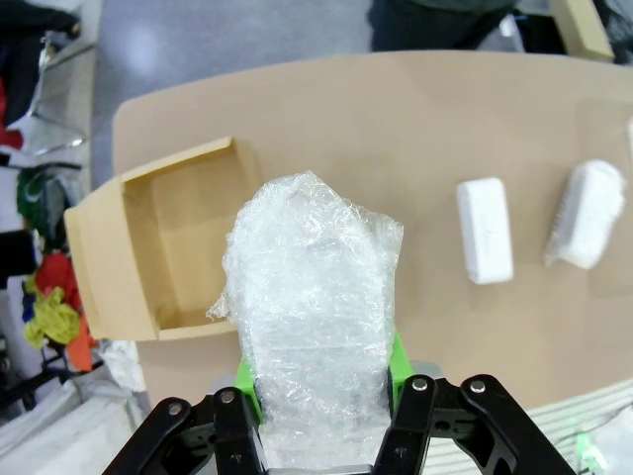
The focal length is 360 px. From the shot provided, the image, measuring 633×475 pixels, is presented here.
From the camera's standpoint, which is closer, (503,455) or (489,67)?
(503,455)

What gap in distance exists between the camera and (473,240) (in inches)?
17.45

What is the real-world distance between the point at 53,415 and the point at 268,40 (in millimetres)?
2055

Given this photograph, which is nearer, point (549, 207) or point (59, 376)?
point (549, 207)

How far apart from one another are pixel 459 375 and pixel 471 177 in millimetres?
304

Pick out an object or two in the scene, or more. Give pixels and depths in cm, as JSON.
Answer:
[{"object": "lumpy wrapped clock", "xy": [312, 298], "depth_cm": 10.8}]

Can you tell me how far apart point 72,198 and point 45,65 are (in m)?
0.993

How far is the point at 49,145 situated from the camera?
153.2cm

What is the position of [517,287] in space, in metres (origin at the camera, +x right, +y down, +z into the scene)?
(0.303, 0.067, 0.492)

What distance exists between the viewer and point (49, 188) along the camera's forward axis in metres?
1.335

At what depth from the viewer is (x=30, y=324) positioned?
131.4 cm

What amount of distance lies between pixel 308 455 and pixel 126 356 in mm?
1715

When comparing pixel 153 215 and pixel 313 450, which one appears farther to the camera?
pixel 153 215

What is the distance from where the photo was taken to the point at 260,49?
1401mm

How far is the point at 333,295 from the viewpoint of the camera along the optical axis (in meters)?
0.108

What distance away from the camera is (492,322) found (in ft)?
1.639

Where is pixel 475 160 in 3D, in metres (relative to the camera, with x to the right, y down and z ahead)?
(0.229, -0.121, 0.487)

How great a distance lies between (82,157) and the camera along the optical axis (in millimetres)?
1513
